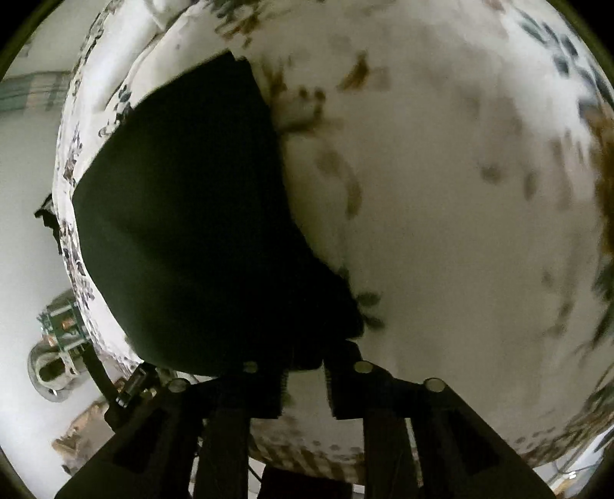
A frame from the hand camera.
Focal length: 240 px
[request] Check: the point at x=375, y=442 nearer than 11 cm to camera? (Y/N)
[reply] Y
[request] How far from the camera would you say the point at x=129, y=104 is, in centimeters?
[reply] Somewhere near 15.6 cm.
[request] dist the point at x=129, y=104 to the point at x=231, y=430, in centimeters?
[reply] Straight line: 27.5 cm.
[request] Calculate the distance from the point at x=228, y=443 to the point at x=375, y=442. [centimeters]
[reply] Approximately 3.8 cm.
[request] Guess how far the point at x=231, y=430 is from the lens. [centimeters]
[reply] That's 5.1 cm.
[request] depth of the point at x=228, y=443
[centimeters]
[reply] 4.6 cm.
